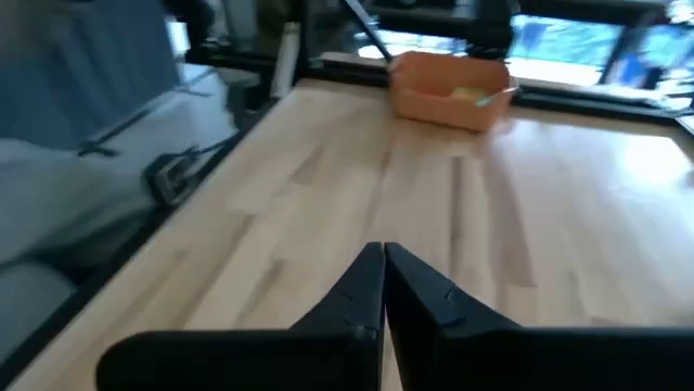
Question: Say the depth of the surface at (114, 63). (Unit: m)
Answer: 2.06

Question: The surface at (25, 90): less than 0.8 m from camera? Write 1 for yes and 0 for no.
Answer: 0

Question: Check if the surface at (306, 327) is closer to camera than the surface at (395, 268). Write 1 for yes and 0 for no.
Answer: 1

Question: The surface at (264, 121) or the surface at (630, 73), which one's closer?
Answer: surface at (264, 121)

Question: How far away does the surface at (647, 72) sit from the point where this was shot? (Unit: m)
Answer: 2.18

